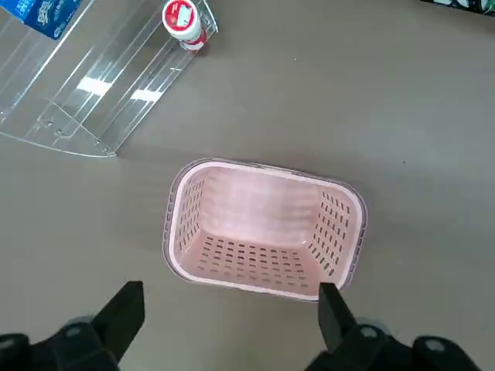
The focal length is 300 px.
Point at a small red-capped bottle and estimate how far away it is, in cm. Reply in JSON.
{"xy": [181, 18], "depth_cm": 44.6}
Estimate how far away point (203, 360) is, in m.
0.690
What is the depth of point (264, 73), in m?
0.577
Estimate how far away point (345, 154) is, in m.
0.610
